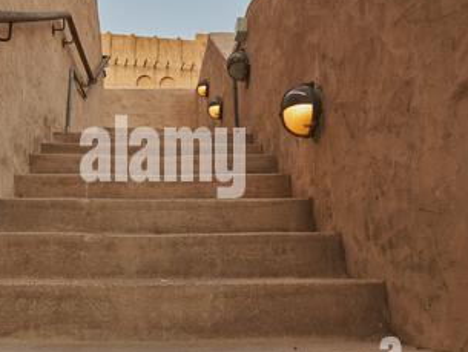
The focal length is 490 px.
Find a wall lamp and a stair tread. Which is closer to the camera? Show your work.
Wall lamp: pixel (303, 109), depth ~ 182.4 cm
Stair tread: pixel (145, 351), depth ~ 125.2 cm
Depths: 125.2 < 182.4
Answer: stair tread
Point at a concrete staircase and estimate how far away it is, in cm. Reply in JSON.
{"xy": [149, 295], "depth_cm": 139.3}
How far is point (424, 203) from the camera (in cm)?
125.5
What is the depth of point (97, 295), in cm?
138.3
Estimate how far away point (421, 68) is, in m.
1.281
